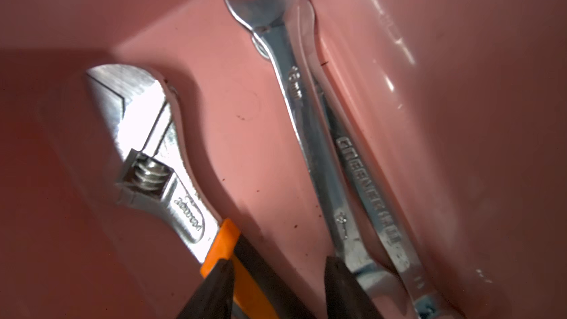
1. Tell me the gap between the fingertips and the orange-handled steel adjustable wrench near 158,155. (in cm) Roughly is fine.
From the fingertips, the distance to the orange-handled steel adjustable wrench near 158,155 comes to 7 centimeters.
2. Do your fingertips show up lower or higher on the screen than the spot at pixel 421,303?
The fingertips are higher in the photo.
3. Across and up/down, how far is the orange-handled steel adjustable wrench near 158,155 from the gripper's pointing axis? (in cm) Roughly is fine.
To center the orange-handled steel adjustable wrench near 158,155 on the tool axis, the gripper moves 5 centimeters left and 4 centimeters up.
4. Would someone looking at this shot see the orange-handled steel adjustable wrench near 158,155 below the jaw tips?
No.
